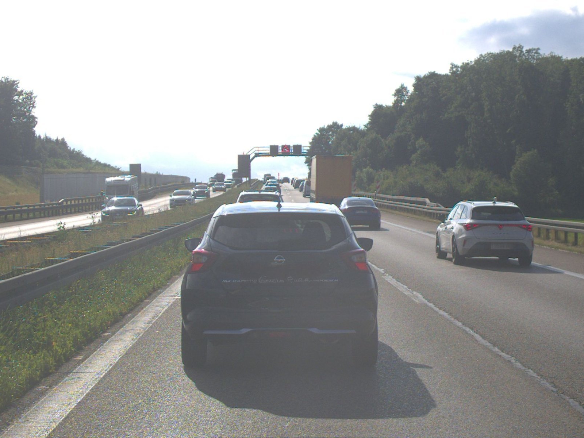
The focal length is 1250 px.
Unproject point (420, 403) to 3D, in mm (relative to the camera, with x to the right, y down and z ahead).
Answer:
(944, 1345, 9202)

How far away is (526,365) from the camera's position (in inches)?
452

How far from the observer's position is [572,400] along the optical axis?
31.0 ft

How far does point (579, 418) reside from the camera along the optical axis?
28.1 ft

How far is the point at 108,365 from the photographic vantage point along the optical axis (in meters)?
11.2

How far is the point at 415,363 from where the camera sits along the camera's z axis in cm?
1142

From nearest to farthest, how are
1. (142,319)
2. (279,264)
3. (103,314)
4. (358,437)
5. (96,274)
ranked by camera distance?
(358,437)
(279,264)
(103,314)
(142,319)
(96,274)

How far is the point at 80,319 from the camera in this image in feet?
43.1

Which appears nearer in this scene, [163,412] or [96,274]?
[163,412]

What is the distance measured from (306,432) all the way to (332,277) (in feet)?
8.61

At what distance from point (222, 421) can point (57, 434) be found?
1.14 m

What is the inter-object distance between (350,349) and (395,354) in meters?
1.28

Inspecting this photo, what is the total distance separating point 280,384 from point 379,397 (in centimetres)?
115

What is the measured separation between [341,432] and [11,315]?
4819 millimetres

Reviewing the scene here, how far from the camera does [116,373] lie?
35.4 ft

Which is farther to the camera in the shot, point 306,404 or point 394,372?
point 394,372

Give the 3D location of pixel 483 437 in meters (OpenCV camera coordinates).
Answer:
(1.22, 1.38, 7.98)

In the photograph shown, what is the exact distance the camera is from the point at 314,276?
10571mm

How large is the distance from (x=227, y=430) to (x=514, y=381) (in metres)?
3.08

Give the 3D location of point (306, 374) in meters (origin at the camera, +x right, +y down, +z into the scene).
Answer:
(0.12, 1.33, 10.77)

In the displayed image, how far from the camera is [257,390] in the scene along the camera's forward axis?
9816mm

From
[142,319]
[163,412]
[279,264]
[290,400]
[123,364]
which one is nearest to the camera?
[163,412]
